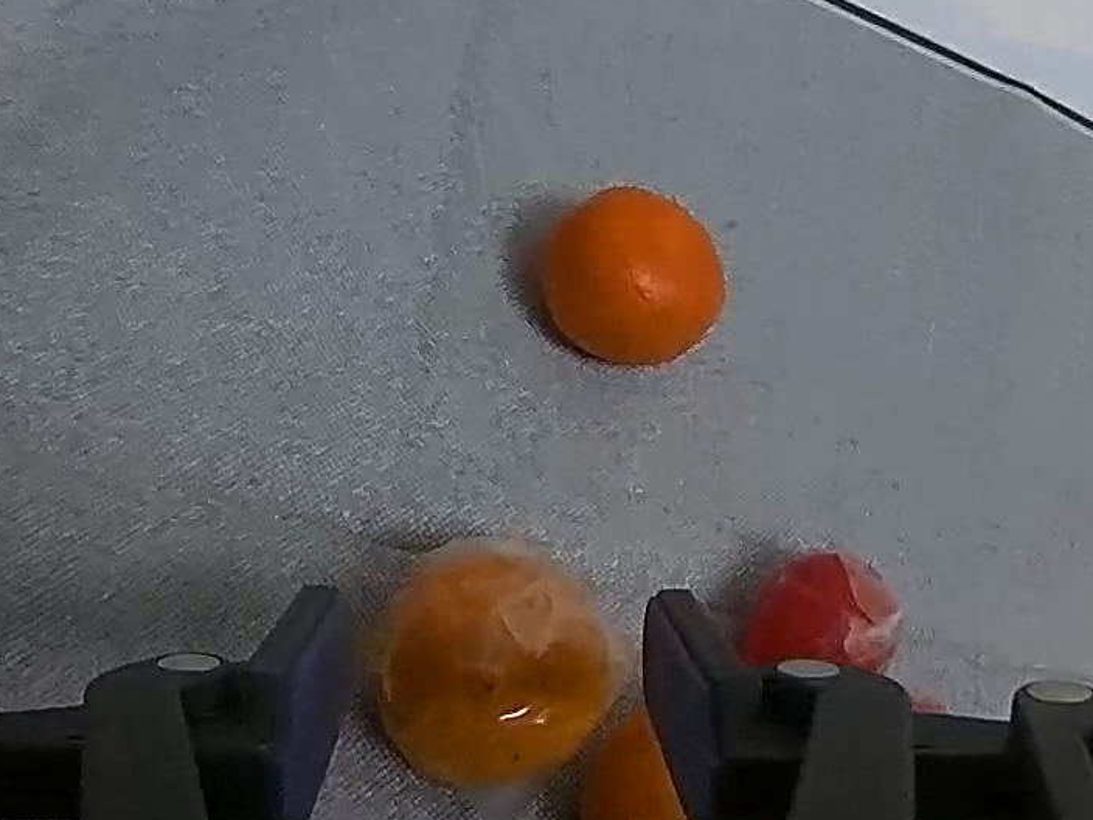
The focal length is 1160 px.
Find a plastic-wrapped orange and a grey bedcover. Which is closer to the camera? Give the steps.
Plastic-wrapped orange: pixel (496, 667), depth ≈ 17.0 cm
Grey bedcover: pixel (73, 263), depth ≈ 21.1 cm
Comparison: 17.0 < 21.1
Answer: plastic-wrapped orange
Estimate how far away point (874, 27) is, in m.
0.35
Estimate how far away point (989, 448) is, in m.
0.28
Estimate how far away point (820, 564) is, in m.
0.22
